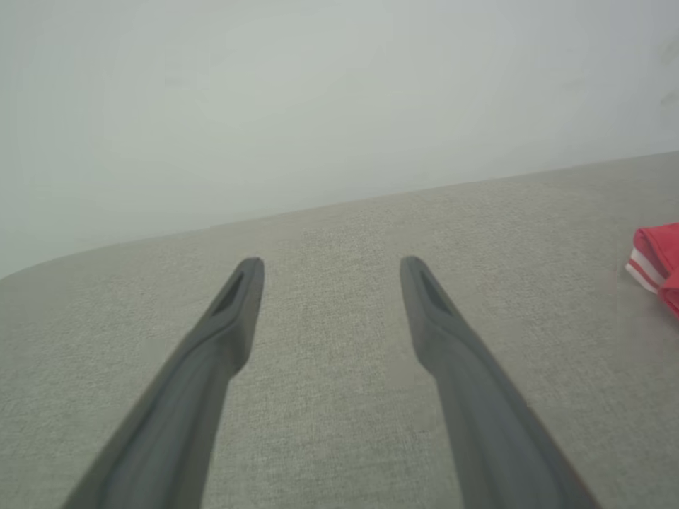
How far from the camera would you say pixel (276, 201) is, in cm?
62.4 centimetres
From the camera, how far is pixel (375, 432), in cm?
18.6 centimetres
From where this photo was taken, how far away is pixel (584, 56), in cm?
54.1 centimetres
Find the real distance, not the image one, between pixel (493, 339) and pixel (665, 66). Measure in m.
0.705 metres
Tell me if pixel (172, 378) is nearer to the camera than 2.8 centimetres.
No
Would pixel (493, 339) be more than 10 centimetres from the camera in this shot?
Yes
